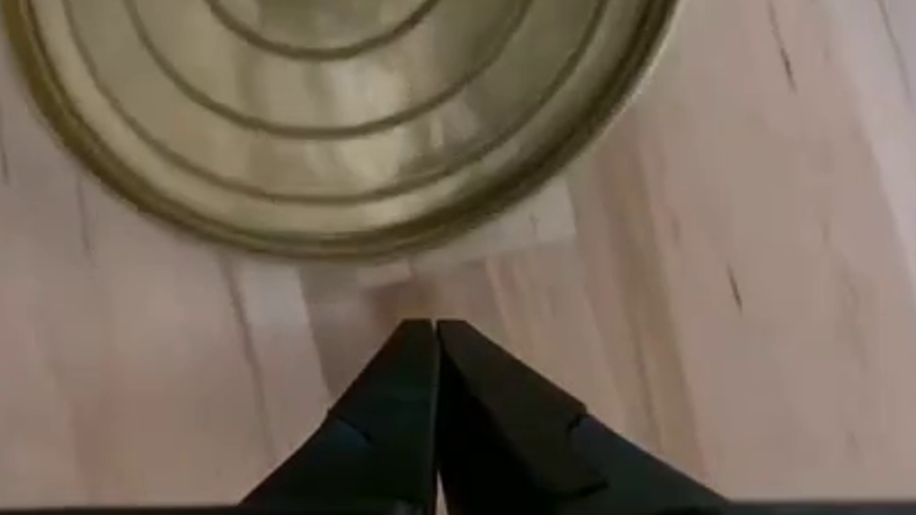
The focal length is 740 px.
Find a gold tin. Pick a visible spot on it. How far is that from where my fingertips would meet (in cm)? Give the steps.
Where the fingertips would meet: pixel (444, 349), depth ≈ 10.9 cm
Gold tin: pixel (340, 1), depth ≈ 10.7 cm
Ahead = object depth − fingertip depth = 10.7 − 10.9 = -0.2 cm
Right of the fingertips ≈ -1.5 cm
Down from the fingertips ≈ -5.1 cm
Straight-line distance = √(ahead² + right² + down²) = √((-0.2)² + (-1.5)² + (-5.1)²) = 5.3 cm
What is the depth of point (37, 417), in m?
0.123
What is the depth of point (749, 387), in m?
0.109
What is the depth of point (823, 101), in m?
0.109
